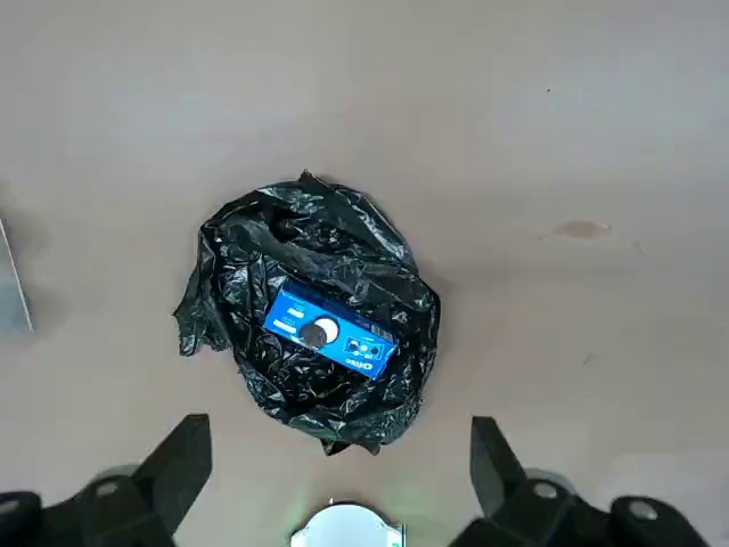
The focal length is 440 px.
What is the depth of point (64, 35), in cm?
54.2
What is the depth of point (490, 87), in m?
0.57
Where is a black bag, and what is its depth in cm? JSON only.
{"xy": [308, 230], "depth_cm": 53.0}
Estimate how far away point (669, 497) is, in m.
0.75
